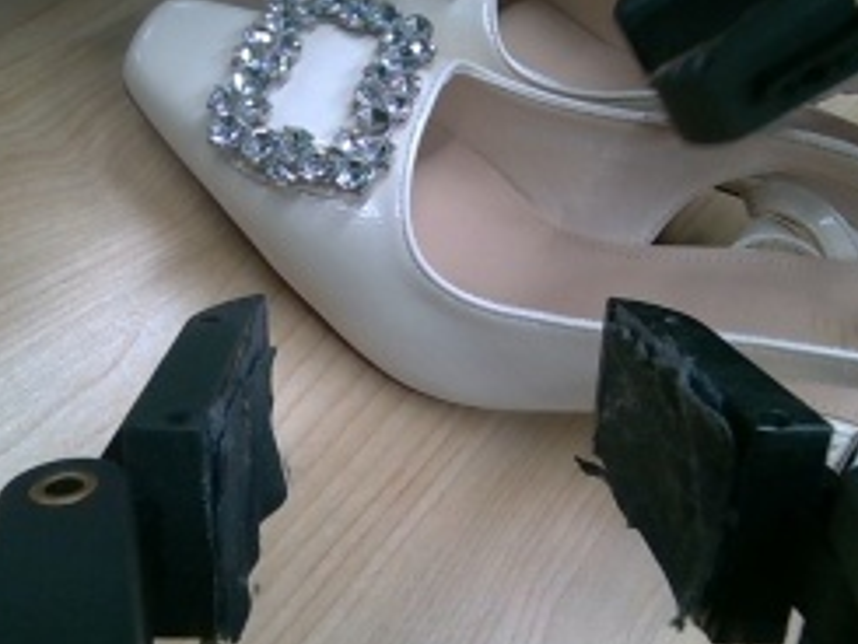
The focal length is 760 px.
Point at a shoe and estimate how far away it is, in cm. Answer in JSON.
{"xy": [457, 225], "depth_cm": 21.2}
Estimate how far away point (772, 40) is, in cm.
15.3
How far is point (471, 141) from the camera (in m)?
0.214
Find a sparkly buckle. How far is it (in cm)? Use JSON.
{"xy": [330, 166], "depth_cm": 16.2}
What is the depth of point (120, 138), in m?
0.191
